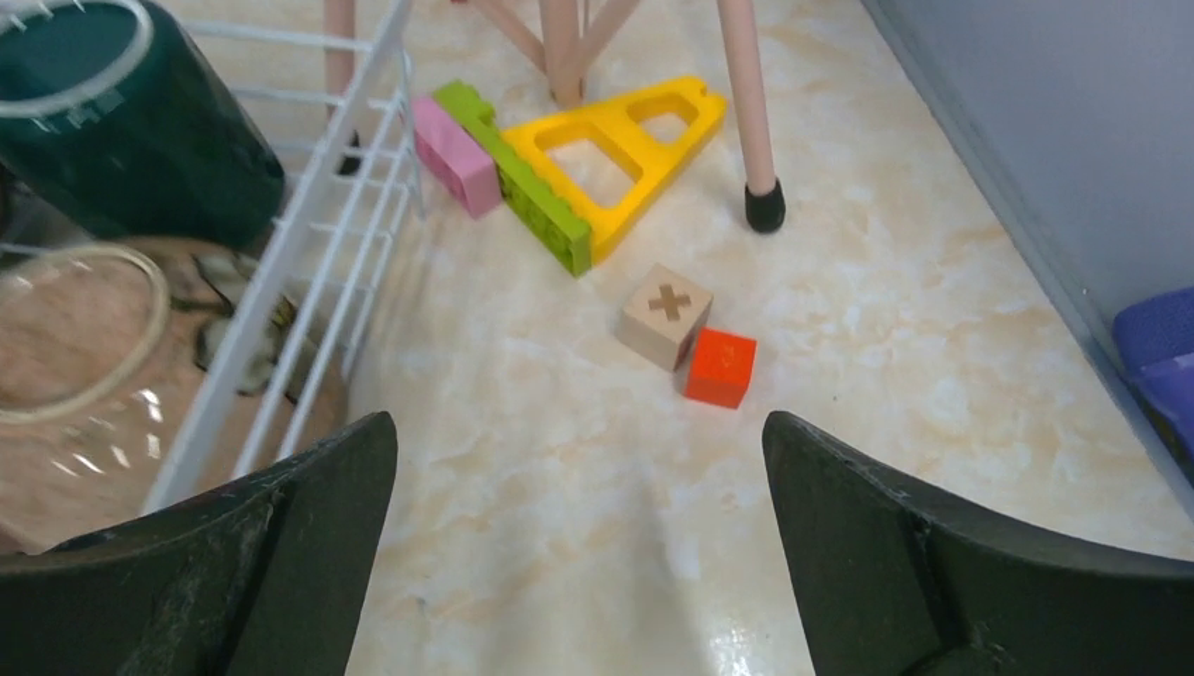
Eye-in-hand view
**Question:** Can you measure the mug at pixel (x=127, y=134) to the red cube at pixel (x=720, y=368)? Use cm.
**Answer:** 24.5 cm

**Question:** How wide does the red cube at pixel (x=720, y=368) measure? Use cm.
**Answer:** 2.6 cm

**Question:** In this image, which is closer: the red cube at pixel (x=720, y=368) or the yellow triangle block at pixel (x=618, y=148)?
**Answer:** The red cube

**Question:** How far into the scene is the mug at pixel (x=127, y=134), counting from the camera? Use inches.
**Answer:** 8.8 in

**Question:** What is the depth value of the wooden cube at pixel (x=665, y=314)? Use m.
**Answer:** 0.263 m

